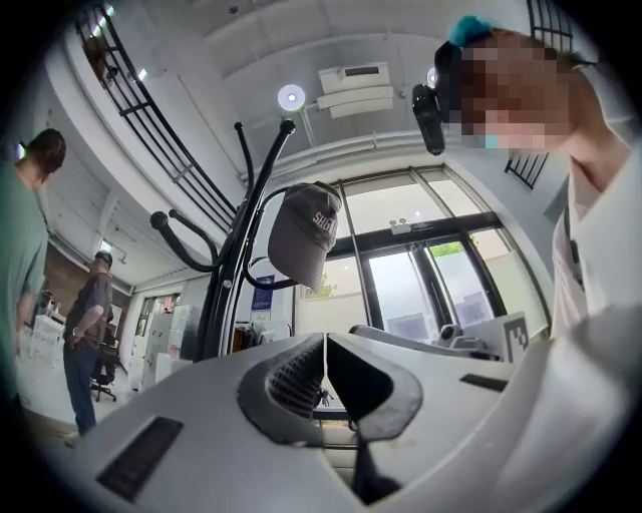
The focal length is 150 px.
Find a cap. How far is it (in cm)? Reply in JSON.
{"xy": [304, 231], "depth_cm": 24.9}
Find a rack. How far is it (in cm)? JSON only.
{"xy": [226, 292], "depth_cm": 19.1}
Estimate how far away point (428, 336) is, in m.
1.319
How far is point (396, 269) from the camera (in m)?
1.831
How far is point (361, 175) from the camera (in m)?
3.022
